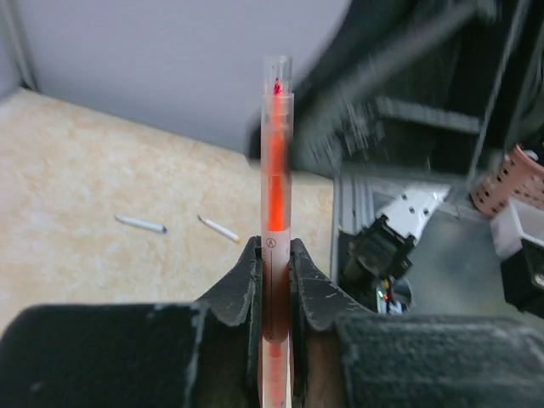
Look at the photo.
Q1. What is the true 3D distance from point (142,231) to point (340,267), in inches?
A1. About 13.5 in.

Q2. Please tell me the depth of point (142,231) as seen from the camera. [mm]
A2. About 543 mm.

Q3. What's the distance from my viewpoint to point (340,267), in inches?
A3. About 23.3 in.

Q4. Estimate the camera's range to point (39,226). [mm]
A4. About 503 mm.

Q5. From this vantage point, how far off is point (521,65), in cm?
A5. About 12.0 cm.

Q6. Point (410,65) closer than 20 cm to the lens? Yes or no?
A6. Yes.

